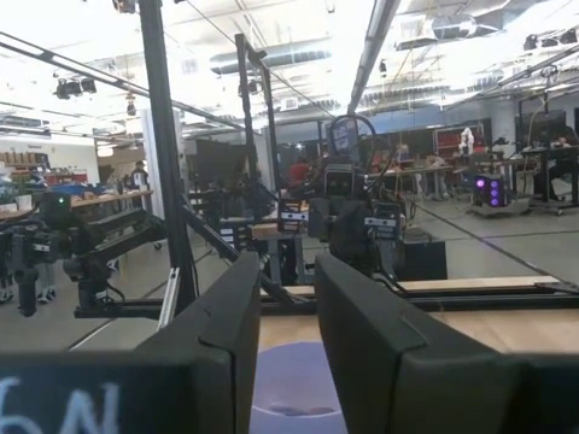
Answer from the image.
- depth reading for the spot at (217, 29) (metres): 4.4
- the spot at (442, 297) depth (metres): 0.8
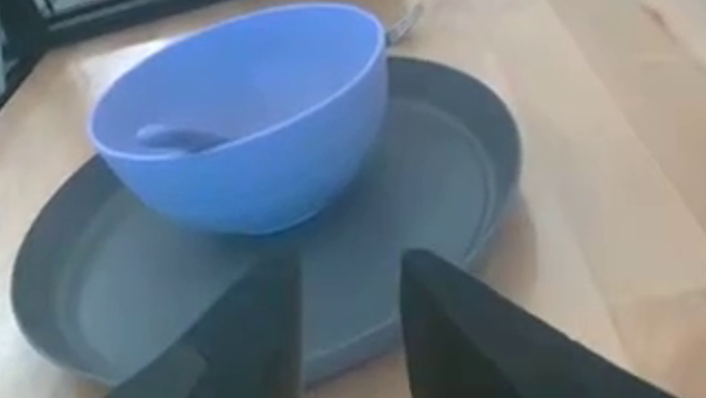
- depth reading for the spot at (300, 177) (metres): 0.3
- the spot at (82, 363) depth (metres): 0.3
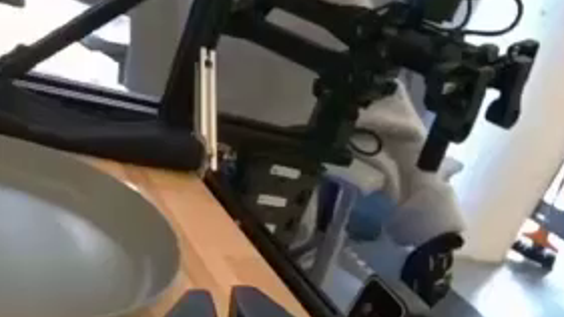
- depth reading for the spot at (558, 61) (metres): 3.6
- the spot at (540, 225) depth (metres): 4.4
